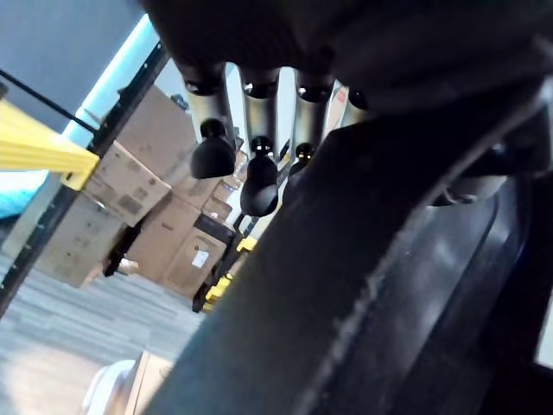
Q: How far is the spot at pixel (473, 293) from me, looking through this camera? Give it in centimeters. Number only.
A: 14
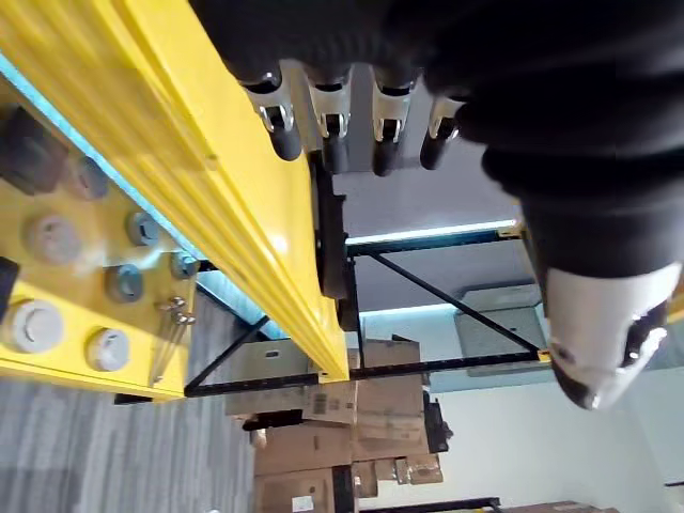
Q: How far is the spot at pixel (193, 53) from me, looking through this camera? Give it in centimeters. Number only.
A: 14
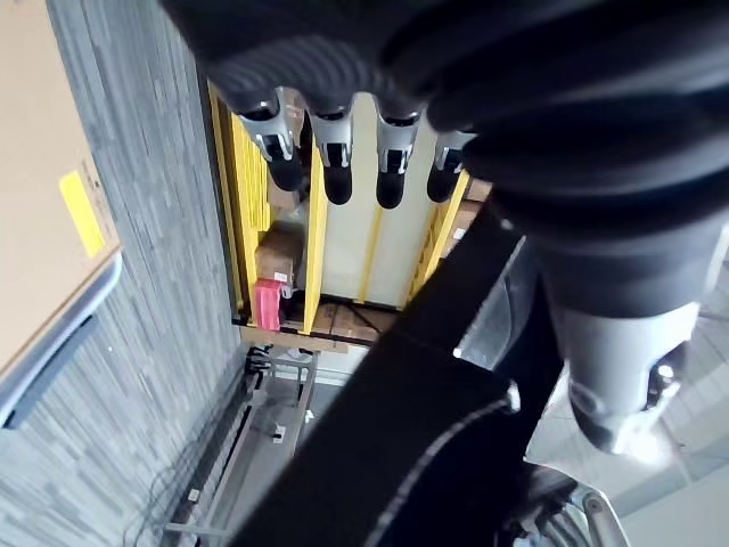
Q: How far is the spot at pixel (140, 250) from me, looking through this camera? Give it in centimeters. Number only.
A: 125
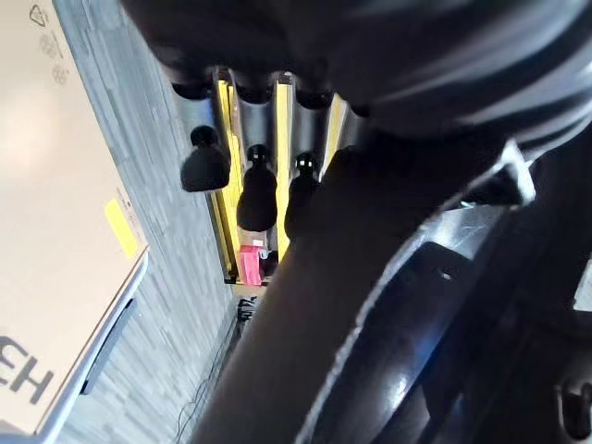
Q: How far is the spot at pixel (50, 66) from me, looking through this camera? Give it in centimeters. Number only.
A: 33
